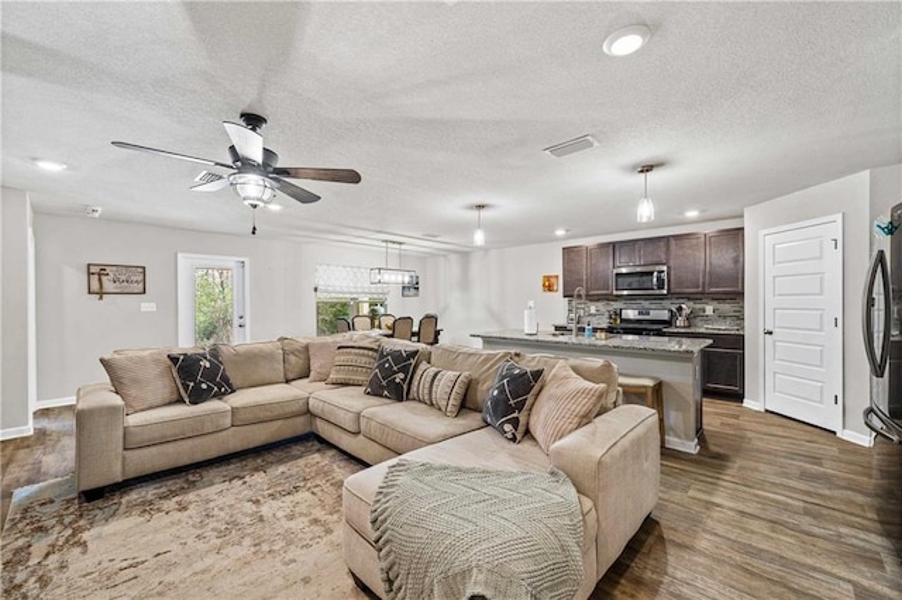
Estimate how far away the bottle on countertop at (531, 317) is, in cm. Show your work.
Edge pixels: (530, 300), (530, 335)
Physical span ≈ 38.7 cm
Span in the image = 335 - 300 = 35 px
Focal length ≈ 370 px
Depth = focal length × physical span / span in the image = 370 × 38.7 / 35 = 409.1 cm
